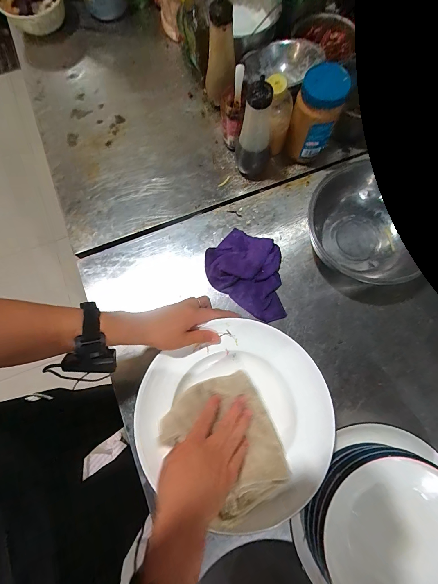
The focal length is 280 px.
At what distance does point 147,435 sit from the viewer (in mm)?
443

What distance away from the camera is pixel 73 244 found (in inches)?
24.95

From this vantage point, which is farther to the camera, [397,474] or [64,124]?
[64,124]

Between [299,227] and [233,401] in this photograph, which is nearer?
[233,401]

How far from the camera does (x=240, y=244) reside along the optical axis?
618mm

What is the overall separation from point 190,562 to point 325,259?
55.0cm

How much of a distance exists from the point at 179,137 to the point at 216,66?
6.57 inches

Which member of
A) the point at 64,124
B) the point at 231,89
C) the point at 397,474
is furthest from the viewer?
the point at 64,124

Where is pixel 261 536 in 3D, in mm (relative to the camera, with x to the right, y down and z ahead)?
(78, 451, 520)

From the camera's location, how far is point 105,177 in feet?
2.205

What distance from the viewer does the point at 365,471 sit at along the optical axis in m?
0.432

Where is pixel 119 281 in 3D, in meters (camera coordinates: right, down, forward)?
(-0.223, -0.022, 0.628)

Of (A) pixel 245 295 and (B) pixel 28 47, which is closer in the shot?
(A) pixel 245 295

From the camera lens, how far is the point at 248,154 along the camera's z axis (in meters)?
0.592

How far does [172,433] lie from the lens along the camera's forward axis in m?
0.417

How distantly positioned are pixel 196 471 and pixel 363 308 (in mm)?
454

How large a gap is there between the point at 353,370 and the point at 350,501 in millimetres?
229

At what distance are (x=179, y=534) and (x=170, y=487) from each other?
48mm

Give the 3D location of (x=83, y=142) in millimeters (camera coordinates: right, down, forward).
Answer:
(-335, -368, 693)

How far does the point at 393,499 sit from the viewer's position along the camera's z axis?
0.431 m

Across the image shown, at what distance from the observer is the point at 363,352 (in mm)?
583

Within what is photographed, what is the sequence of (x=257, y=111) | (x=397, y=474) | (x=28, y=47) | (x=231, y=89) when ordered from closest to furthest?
(x=397, y=474), (x=257, y=111), (x=231, y=89), (x=28, y=47)

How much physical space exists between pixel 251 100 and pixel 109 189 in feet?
1.226
